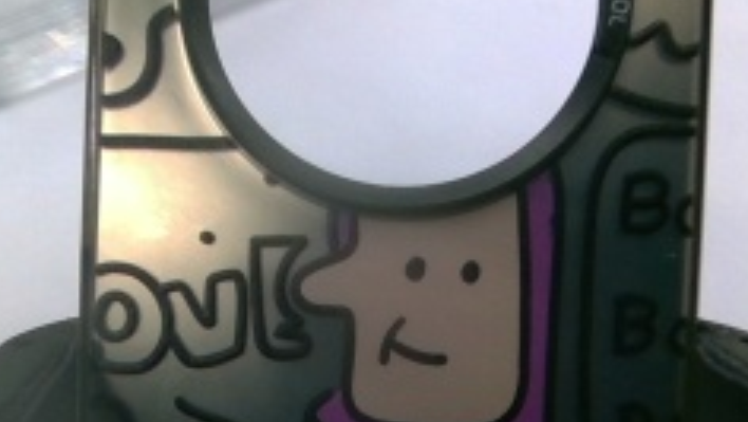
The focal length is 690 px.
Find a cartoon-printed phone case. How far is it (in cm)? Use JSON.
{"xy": [397, 103], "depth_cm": 29.1}
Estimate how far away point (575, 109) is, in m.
0.07
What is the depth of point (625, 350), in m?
0.07
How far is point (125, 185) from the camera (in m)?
0.07
